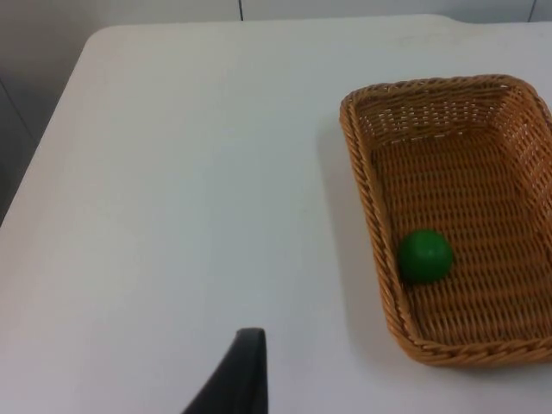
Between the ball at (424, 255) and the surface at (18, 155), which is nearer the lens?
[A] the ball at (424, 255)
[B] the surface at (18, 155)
A
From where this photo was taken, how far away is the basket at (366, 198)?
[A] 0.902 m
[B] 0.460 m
B
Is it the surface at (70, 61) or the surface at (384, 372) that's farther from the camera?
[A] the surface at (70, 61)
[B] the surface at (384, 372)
A
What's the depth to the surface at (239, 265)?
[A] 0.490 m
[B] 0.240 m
A
